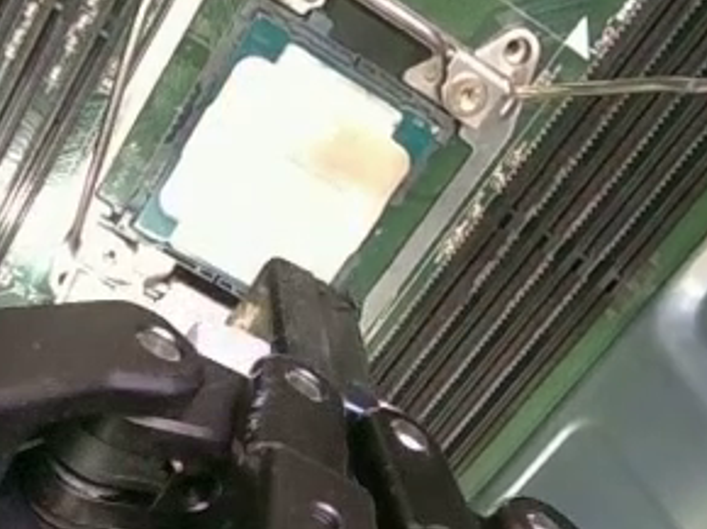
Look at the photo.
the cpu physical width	45mm
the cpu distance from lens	206mm
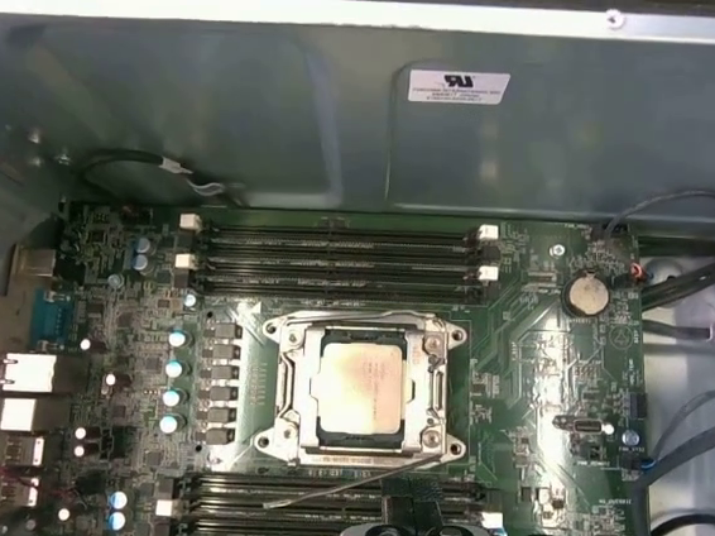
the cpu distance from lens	246mm
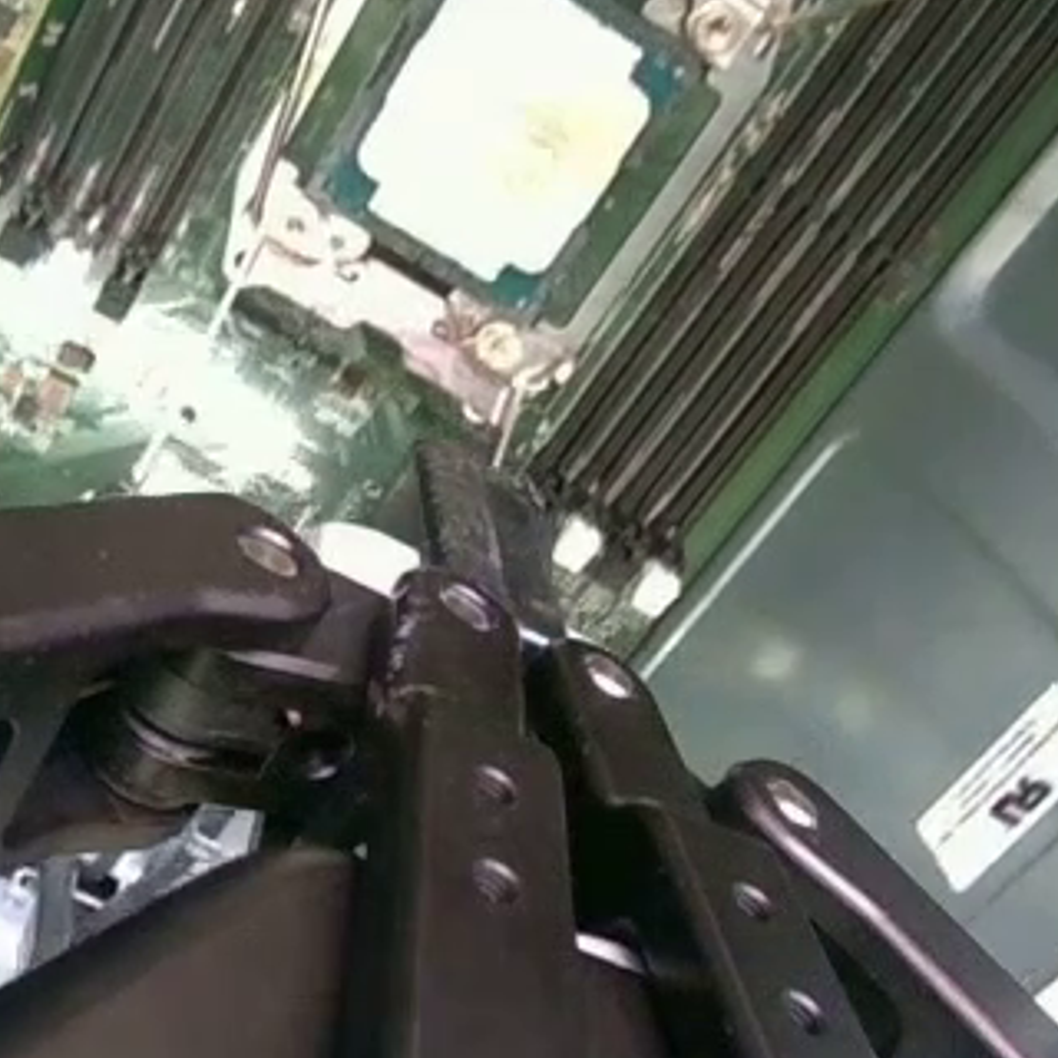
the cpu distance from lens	240mm
